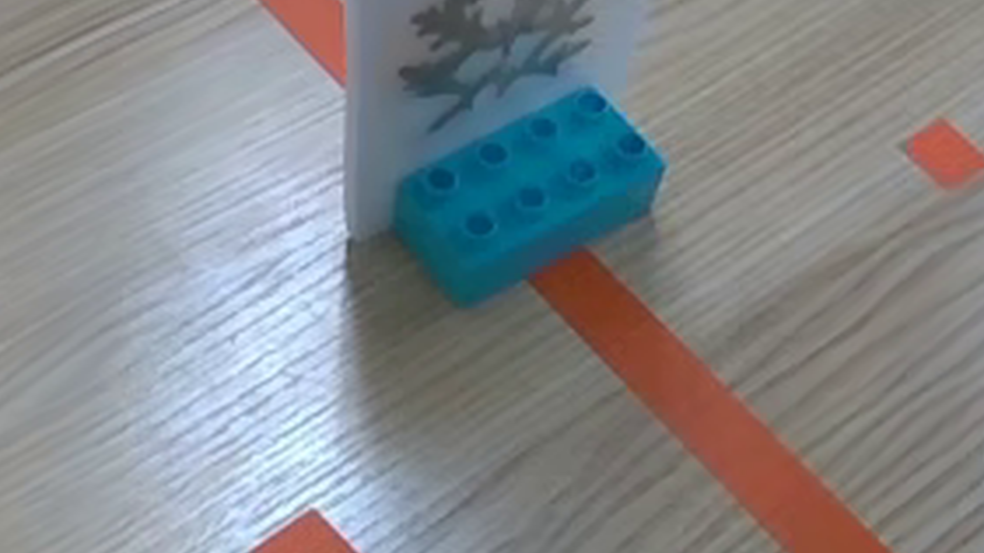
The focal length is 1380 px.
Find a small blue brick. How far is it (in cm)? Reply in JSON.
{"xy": [551, 180], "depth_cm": 34.9}
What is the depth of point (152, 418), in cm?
33.4
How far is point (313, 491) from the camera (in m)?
0.324
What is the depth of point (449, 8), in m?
0.303
